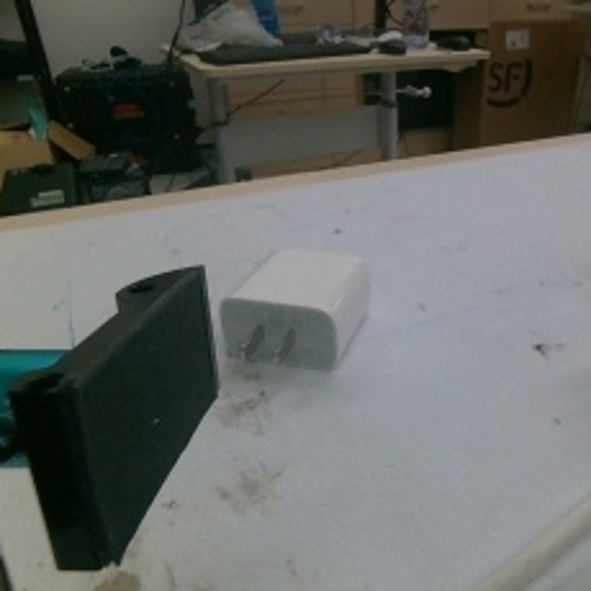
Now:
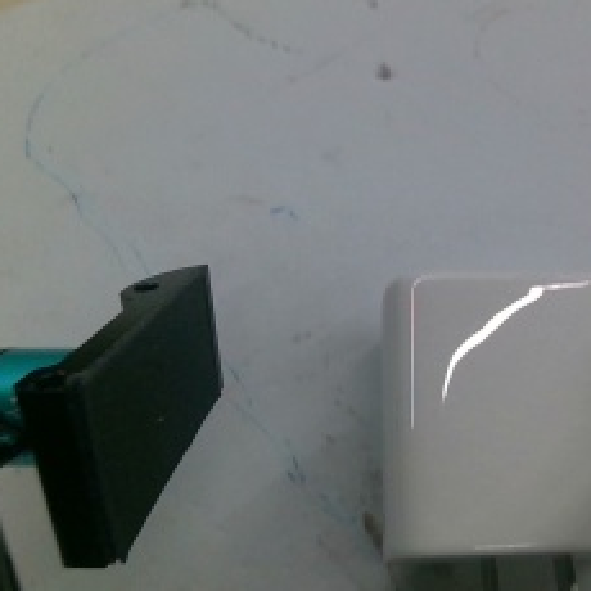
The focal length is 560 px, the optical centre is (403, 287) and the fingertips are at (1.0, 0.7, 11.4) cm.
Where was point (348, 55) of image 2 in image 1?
[323, 224]
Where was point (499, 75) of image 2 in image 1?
[394, 236]
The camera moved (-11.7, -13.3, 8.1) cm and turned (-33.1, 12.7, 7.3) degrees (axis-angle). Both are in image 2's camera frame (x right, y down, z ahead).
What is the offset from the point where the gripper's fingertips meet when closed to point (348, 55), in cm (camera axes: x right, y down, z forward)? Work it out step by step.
Match in image 1: (323, 224)
Lens distortion: small
With the camera's turn undone = (323, 224) rotated by (33.1, -12.7, -7.3) degrees = (105, -170)
Shift in x = 105 - 348 = -243 px
Pixels from centre = 105 - 403 = -298 px
Depth = (focal length * move right - pixels from centre * move ahead) / shift = (560 * (-11.7) - (-298) * 8.1) / (-243) = (-6552 - (-2413.8)) / (-243) = -4138.2 / (-243) = 17.0 cm
Right of the camera = (x - centre x) * depth / focal length = (348 - 403) * 17.0 / 560 = -1.7 cm
Down from the camera = (y - centre y) * depth / focal length = (55 - 287) * 17.0 / 560 = -7.0 cm
From the fingertips = (right, down, depth) - fingertips = (-1.7, -7.0, 17.0) - (1.0, 0.7, 11.4) = (-2.7, -7.7, 5.6) cm
Would the fingertips close on that exact spot? no
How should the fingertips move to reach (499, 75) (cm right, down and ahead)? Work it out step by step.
Match in image 1: (394, 236)
Lens distortion: small
With the camera's turn undone = (394, 236) rotated by (33.1, -12.7, -7.3) degrees = (209, -153)
Shift in x = 209 - 499 = -290 px
Pixels from centre = 209 - 403 = -194 px
Depth = (focal length * move right - pixels from centre * move ahead) / shift = (560 * (-11.7) - (-194) * 8.1) / (-290) = (-6552 - (-1571.4)) / (-290) = -4980.6 / (-290) = 17.2 cm
Right of the camera = (x - centre x) * depth / focal length = (499 - 403) * 17.2 / 560 = 2.9 cm
Down from the camera = (y - centre y) * depth / focal length = (75 - 287) * 17.2 / 560 = -6.5 cm
From the fingertips = (right, down, depth) - fingertips = (2.9, -6.5, 17.2) - (1.0, 0.7, 11.4) = (1.9, -7.2, 5.8) cm
Would the fingertips close on that exact spot? no
